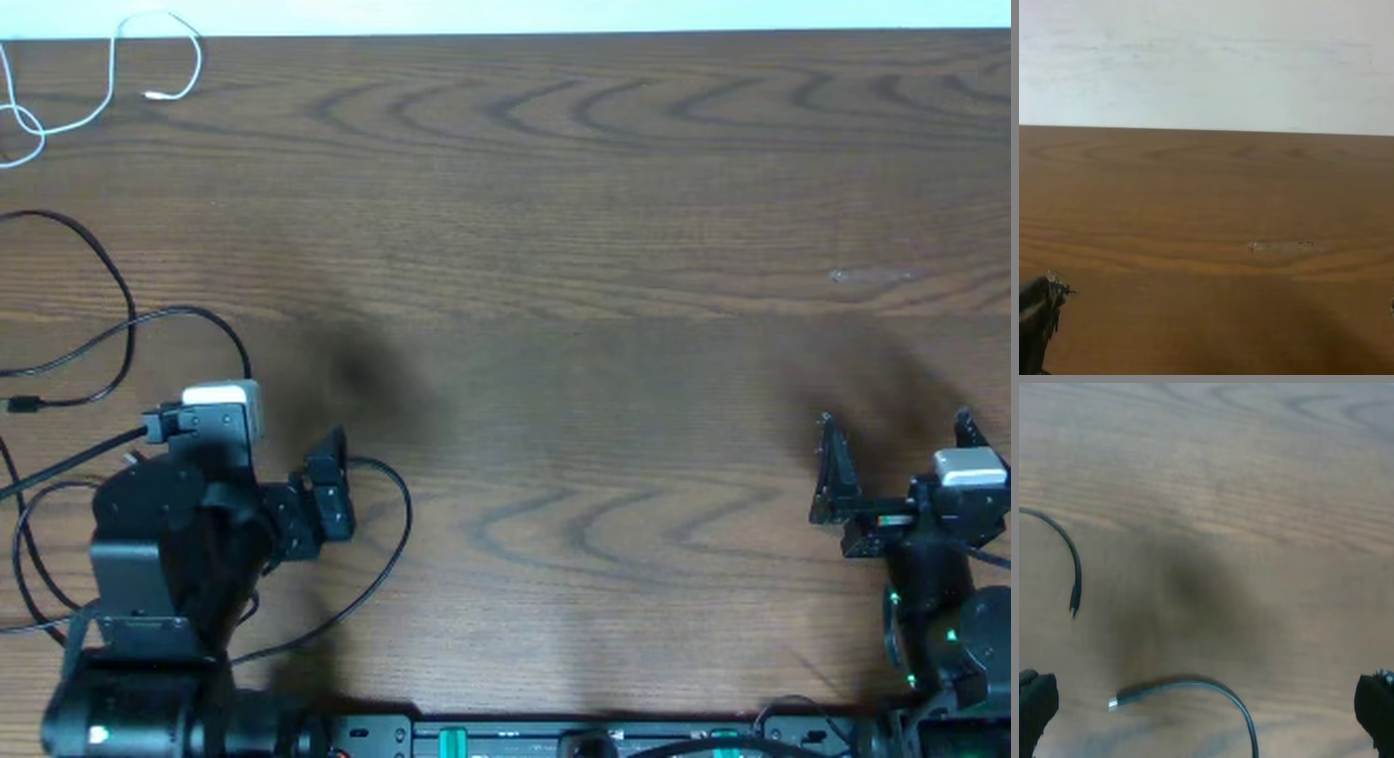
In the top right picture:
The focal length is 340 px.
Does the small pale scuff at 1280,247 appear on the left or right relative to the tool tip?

Right, as far as I can tell.

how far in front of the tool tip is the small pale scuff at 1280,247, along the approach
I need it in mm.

Something like 228 mm.

